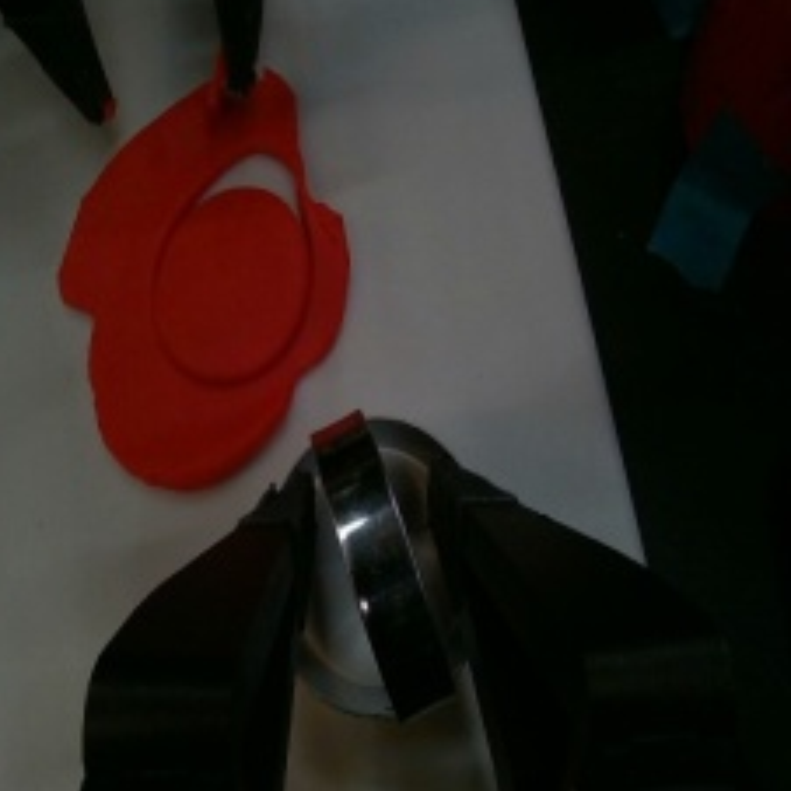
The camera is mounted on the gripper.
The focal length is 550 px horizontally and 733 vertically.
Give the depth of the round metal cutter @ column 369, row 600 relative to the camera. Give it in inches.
Around 4in
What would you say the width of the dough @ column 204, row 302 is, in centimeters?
Around 8cm
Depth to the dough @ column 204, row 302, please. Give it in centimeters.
Around 16cm
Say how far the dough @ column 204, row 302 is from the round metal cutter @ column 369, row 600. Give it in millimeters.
Around 91mm
